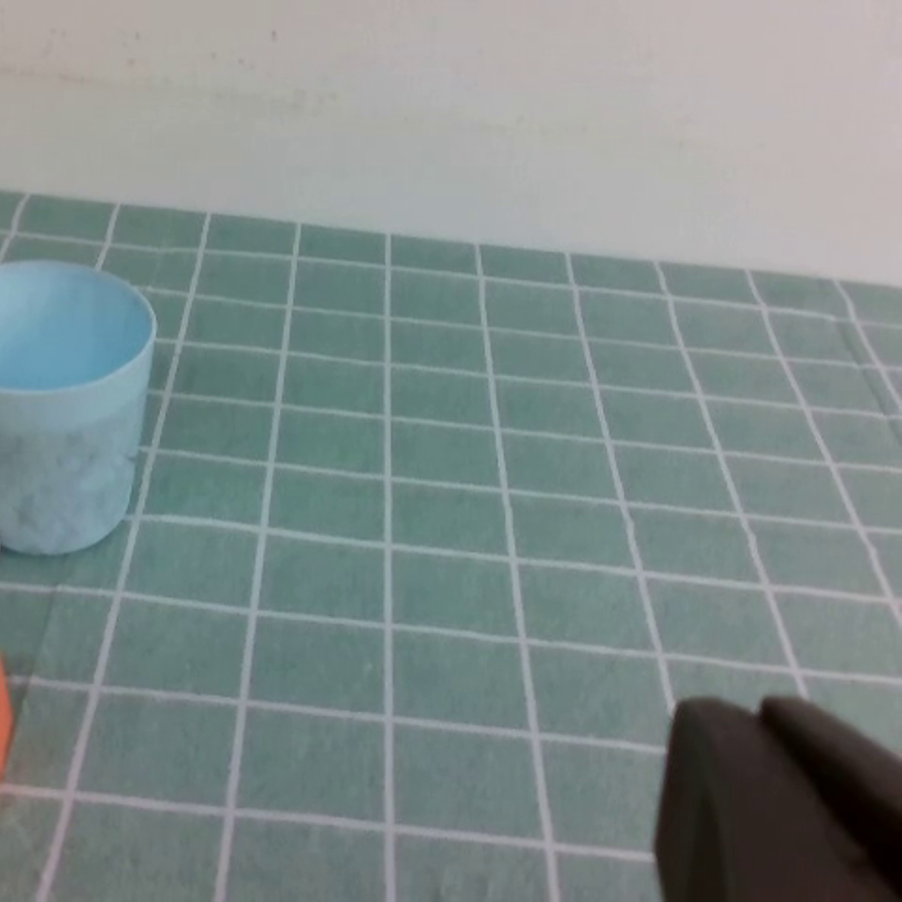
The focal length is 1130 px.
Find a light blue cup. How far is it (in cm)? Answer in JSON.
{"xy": [34, 348], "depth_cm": 42.5}
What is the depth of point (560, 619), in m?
0.423
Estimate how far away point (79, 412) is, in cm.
36.7
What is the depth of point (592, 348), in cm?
56.4
